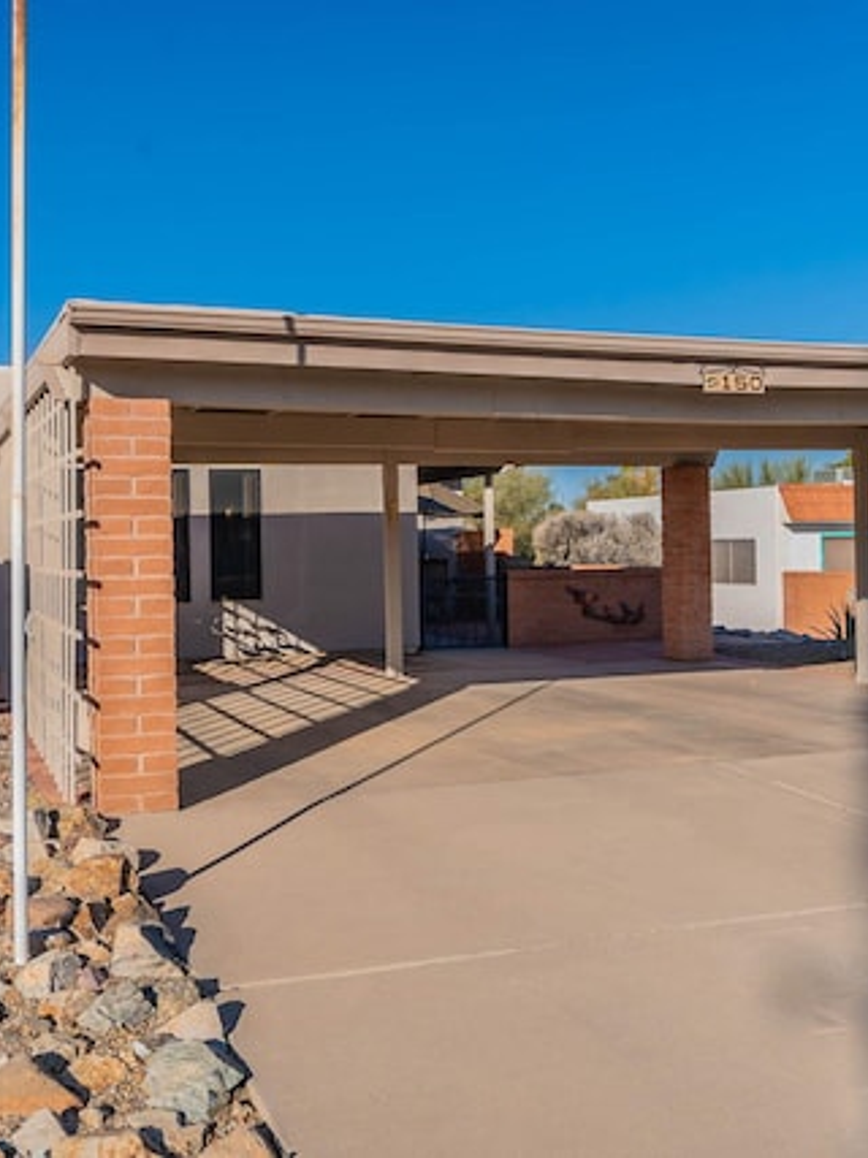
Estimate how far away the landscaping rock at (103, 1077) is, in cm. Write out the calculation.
Endpoints: (67, 1074), (132, 1074)
Actual span ≈ 19.6 cm
Span in the image = 132 - 67 = 65 px
Focal length ≈ 1230 px
Distance from the camera = focal length * actual span / span in the image = 1230 * 19.6 / 65 = 370.9 cm
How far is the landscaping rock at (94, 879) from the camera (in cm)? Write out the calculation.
Endpoints: (66, 877), (130, 877)
Actual span ≈ 28.6 cm
Span in the image = 130 - 66 = 64 px
Distance from the camera = focal length * actual span / span in the image = 1230 * 28.6 / 64 = 549.7 cm
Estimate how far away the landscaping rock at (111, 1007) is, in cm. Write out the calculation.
Endpoints: (78, 1015), (152, 1015)
Actual span ≈ 24.9 cm
Span in the image = 152 - 78 = 74 px
Distance from the camera = focal length * actual span / span in the image = 1230 * 24.9 / 74 = 413.9 cm
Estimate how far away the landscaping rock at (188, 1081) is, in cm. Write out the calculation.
Endpoints: (143, 1080), (245, 1080)
Actual span ≈ 30.1 cm
Span in the image = 245 - 143 = 102 px
Distance from the camera = focal length * actual span / span in the image = 1230 * 30.1 / 102 = 363.0 cm
